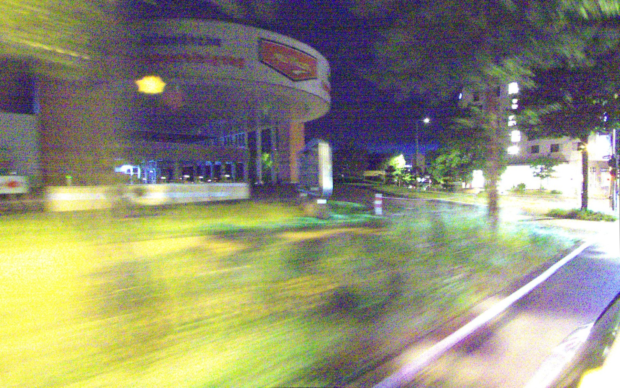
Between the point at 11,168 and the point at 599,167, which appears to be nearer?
the point at 11,168

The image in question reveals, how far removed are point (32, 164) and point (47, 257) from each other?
3272 centimetres

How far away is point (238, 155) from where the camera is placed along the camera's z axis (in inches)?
2443

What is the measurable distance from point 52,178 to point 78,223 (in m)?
29.1

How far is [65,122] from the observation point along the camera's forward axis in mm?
31678

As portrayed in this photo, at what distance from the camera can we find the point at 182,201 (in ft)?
48.2

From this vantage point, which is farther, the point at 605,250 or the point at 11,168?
the point at 11,168

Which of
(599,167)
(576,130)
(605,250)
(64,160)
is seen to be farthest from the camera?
(599,167)

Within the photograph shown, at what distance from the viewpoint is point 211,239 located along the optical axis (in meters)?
7.50

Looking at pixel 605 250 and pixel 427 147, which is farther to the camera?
pixel 427 147

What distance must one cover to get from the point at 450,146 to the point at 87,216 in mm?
51836

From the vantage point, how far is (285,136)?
53.3 metres

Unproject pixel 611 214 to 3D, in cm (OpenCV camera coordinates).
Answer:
(1633, 126, 1711)

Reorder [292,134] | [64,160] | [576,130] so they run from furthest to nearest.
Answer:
[292,134] → [64,160] → [576,130]

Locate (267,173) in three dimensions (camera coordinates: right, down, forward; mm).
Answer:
(-7604, -3150, 63978)

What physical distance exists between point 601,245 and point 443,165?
151 feet

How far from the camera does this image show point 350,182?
136ft

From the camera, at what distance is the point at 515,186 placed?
166 ft

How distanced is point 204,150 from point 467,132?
43854 millimetres

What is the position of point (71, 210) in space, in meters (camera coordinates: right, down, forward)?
(-8.22, 0.69, 11.26)

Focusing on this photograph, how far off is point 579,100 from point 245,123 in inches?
1801

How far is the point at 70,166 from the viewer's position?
105ft

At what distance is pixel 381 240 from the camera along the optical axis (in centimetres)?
701
